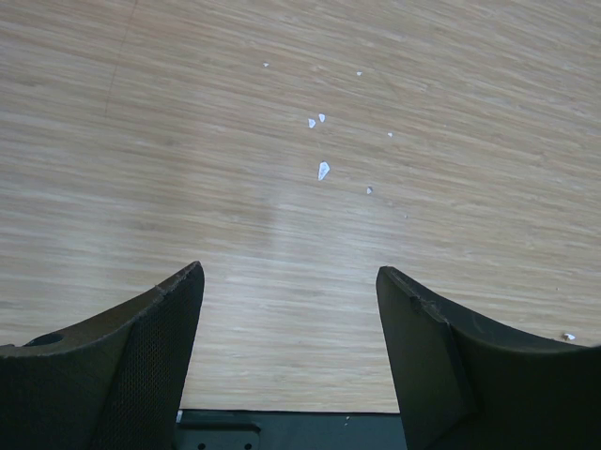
range to the spot at (412, 112) (m): 0.334
the spot at (414, 335) distance from lens (m): 0.104
foreground pick, the spot at (122, 404) vs the spot at (96, 292): spot at (122, 404)
true distance the spot at (387, 131) to the spot at (414, 335) (m): 0.259
the spot at (379, 289) depth value (m): 0.143
the spot at (227, 141) z distance from camera (m): 0.298
